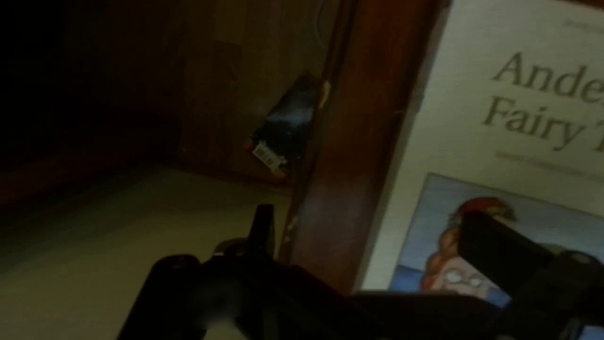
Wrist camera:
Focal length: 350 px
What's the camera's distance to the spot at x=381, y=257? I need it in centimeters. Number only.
16.4

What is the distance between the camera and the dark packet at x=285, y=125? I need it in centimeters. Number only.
69.5

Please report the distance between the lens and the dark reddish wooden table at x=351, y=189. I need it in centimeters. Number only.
18.0

